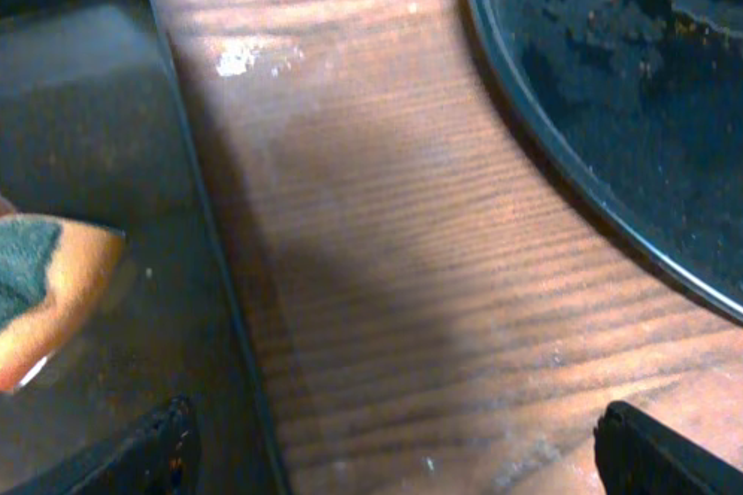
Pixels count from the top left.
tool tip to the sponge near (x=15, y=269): 12.3 centimetres.
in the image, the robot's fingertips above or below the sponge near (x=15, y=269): Below.
